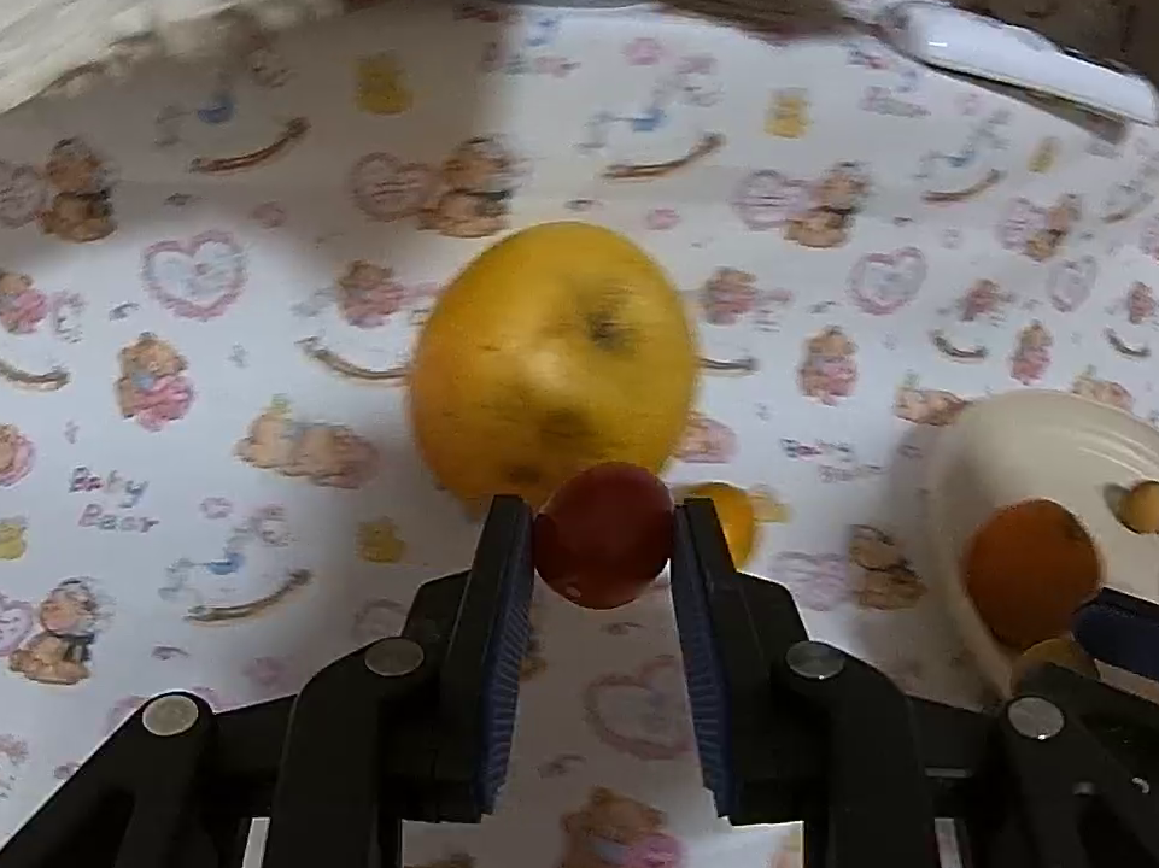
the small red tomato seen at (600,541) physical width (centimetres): 2.2
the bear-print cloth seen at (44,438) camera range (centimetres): 21.2
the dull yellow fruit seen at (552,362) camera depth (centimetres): 18.8
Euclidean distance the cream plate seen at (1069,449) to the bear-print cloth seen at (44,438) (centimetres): 41.7
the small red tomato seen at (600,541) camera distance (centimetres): 11.6
